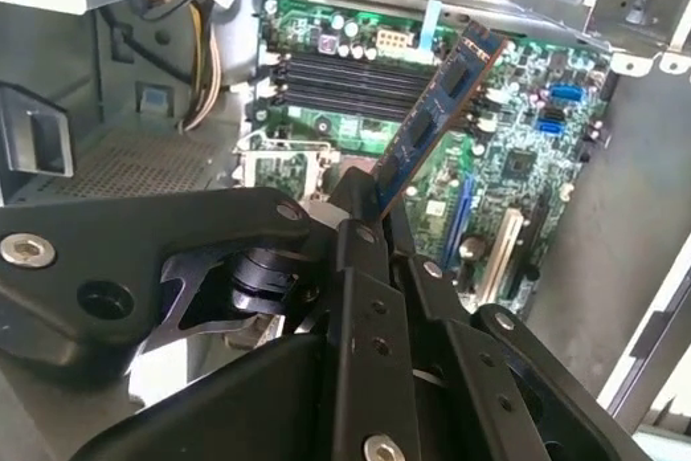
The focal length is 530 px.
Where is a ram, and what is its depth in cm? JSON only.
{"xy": [438, 105], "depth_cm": 13.6}
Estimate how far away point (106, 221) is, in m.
0.081
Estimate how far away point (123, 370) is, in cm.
6.9
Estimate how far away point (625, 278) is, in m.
0.326
